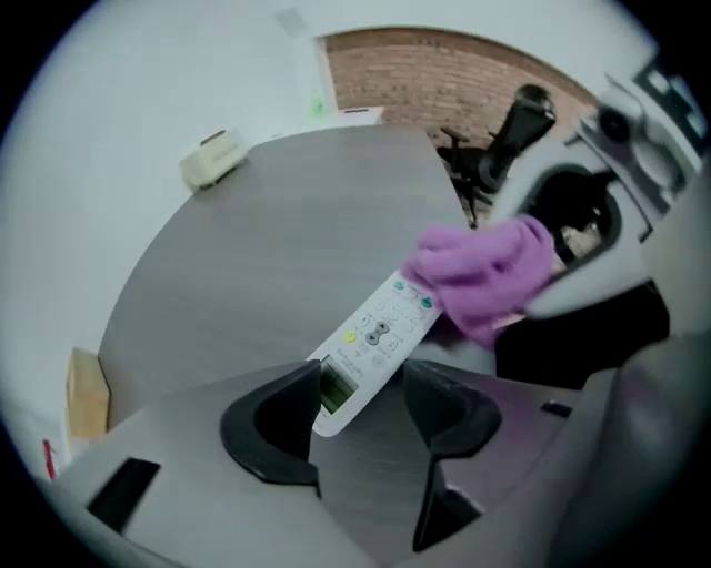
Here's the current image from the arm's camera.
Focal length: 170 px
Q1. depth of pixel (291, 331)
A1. ~13.6 centimetres

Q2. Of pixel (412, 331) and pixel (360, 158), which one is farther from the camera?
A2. pixel (360, 158)

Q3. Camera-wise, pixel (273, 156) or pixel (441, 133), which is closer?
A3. pixel (273, 156)

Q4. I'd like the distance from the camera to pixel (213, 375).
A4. ~11.7 centimetres

